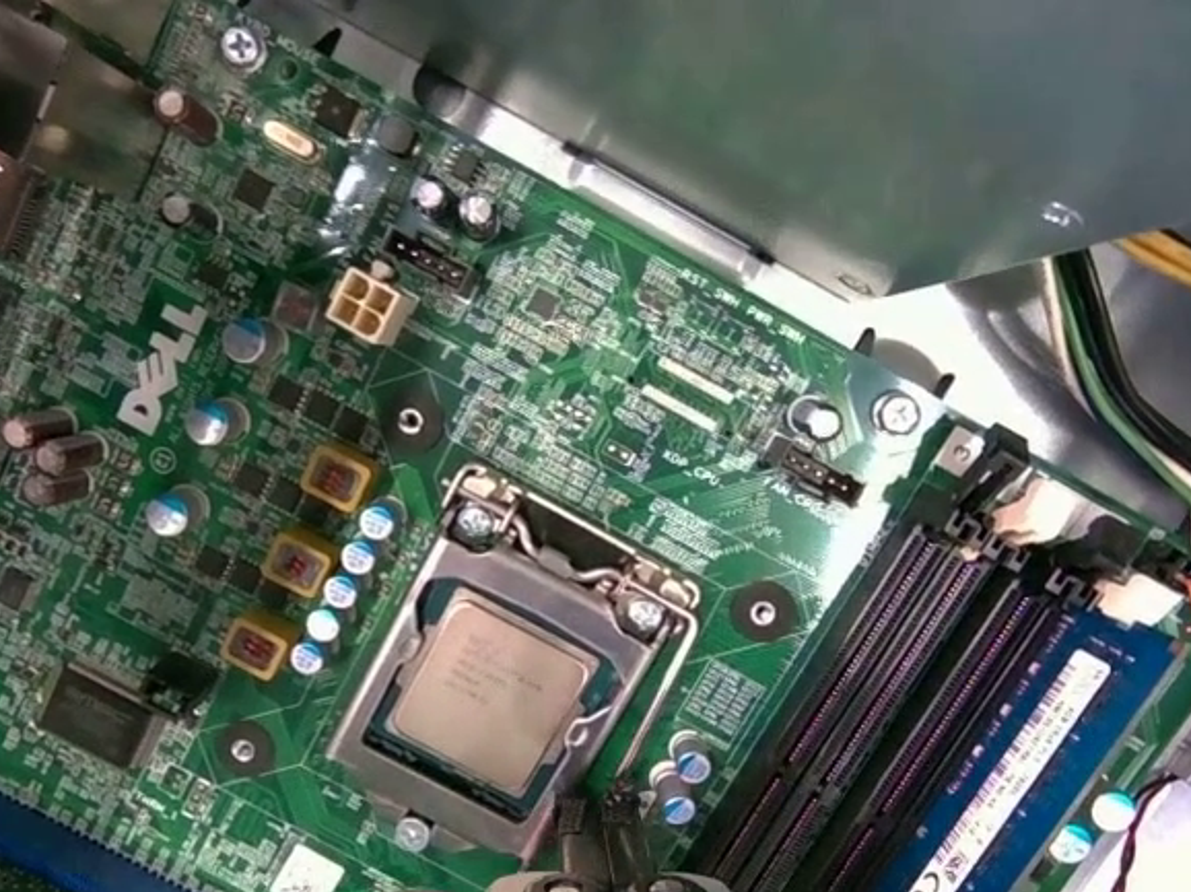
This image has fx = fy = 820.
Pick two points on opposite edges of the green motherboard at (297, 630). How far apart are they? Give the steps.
Actual size ≈ 15.9 cm
Edges: (161, 875), (547, 184)
Size in the image = √((547 - 161)² + (875 - 184)²) = 792 px
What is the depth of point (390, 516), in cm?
14.8
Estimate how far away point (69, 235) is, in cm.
15.0
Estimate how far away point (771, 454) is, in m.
0.148
